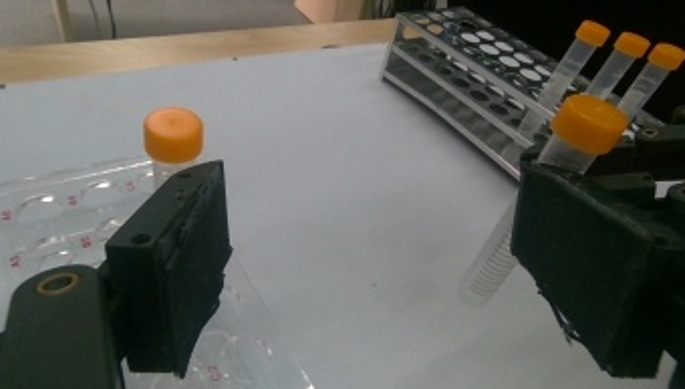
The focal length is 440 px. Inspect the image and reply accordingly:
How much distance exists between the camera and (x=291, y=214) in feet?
0.991

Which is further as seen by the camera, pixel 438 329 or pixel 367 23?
pixel 367 23

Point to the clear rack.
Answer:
(101,234)

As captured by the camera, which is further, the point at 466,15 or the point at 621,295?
the point at 466,15

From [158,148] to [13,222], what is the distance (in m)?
0.074

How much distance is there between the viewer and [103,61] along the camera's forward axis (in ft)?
1.376

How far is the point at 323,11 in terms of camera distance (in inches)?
84.03

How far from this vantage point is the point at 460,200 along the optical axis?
35.4 cm

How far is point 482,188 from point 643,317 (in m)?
0.307

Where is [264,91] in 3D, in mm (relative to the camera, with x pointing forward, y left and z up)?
(406, 73, 97)

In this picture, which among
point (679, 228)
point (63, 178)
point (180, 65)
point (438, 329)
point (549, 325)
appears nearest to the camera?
point (679, 228)

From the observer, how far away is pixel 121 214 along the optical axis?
7.29 inches

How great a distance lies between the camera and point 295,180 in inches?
12.93

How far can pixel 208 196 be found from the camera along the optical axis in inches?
3.43

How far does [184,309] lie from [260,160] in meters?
0.267

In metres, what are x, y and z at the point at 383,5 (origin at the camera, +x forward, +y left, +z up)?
(1.776, -0.168, 0.776)

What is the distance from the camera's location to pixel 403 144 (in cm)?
39.3

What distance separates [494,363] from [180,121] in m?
0.214
